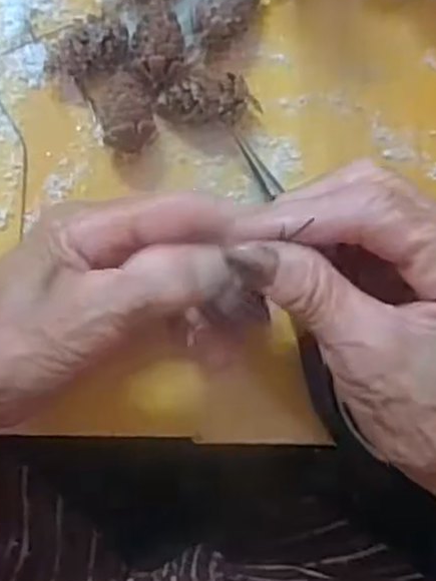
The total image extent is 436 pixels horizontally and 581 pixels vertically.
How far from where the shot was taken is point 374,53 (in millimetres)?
343

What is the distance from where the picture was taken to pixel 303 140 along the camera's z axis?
13.11 inches

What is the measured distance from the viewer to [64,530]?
38.1 cm

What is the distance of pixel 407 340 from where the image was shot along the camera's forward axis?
0.764 feet

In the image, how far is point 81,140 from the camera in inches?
12.48

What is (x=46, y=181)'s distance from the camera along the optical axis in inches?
12.35

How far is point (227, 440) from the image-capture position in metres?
0.324

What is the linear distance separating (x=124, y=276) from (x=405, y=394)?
0.096 meters

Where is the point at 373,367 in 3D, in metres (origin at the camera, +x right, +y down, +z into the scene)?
(0.047, 0.024, 0.234)

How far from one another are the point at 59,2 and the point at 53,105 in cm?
4.4

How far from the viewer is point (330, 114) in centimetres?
33.6

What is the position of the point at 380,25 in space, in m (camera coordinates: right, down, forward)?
(0.071, -0.117, 0.344)

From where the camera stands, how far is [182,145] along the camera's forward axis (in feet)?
1.067

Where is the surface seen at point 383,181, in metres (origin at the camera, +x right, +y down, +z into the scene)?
(0.052, -0.035, 0.247)
